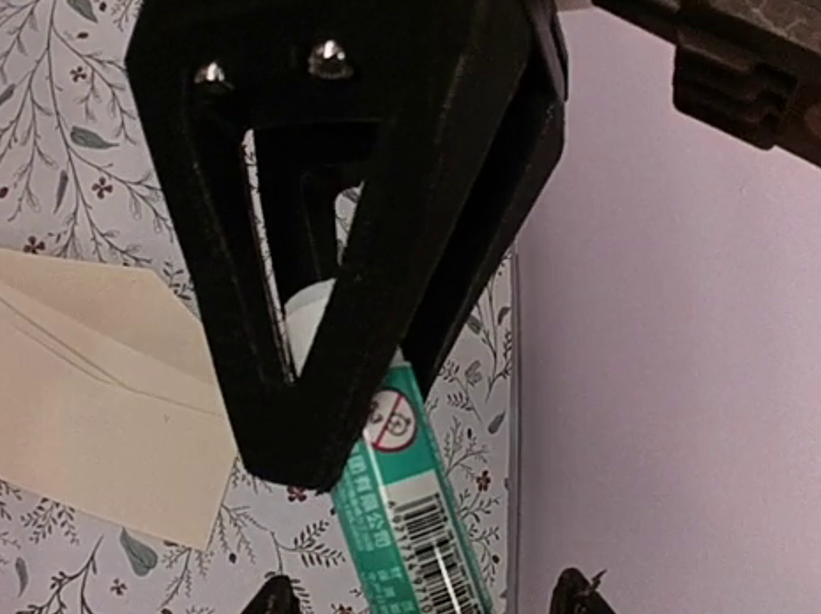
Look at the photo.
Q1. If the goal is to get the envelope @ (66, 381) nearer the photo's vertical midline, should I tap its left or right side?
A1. left

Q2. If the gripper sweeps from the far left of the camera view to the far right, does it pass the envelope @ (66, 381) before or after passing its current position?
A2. before

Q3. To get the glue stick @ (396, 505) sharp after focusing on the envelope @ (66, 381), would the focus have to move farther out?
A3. no

